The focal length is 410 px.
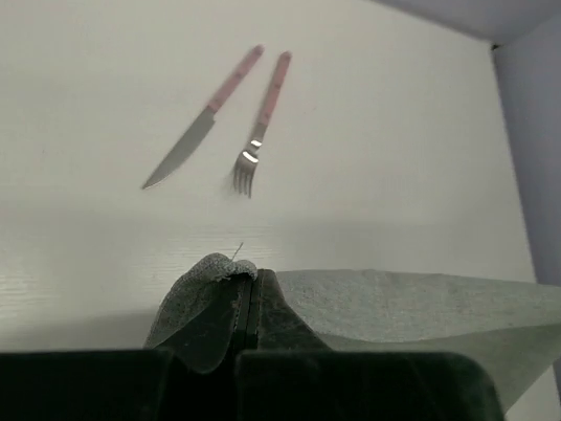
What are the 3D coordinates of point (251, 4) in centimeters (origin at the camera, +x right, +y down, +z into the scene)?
(-3.7, -25.9, 52.5)

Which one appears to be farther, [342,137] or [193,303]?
[342,137]

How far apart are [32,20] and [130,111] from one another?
116mm

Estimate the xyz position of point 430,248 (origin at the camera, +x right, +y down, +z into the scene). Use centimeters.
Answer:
(22.0, 5.6, 60.3)

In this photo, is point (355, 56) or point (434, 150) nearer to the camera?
point (355, 56)

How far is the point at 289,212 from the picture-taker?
48.6 centimetres

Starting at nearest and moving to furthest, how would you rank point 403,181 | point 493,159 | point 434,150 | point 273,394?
1. point 273,394
2. point 403,181
3. point 434,150
4. point 493,159

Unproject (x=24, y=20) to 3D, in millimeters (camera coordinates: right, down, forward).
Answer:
(-237, -176, 378)

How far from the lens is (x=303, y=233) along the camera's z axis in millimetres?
490

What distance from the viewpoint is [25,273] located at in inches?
13.08

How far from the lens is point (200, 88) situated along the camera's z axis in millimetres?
460

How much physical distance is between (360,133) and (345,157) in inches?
1.97

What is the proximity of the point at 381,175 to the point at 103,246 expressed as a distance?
0.379 m

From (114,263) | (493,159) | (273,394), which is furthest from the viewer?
(493,159)

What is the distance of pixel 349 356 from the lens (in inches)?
1.31

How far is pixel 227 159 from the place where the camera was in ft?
1.502

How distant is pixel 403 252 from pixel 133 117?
38.8cm

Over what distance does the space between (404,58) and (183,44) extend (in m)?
0.374

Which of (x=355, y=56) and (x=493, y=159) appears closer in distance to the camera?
(x=355, y=56)

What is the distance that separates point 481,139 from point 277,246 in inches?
18.89

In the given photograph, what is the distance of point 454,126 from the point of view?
27.60 inches

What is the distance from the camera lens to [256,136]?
483 mm

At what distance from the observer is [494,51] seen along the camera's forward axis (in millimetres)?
851
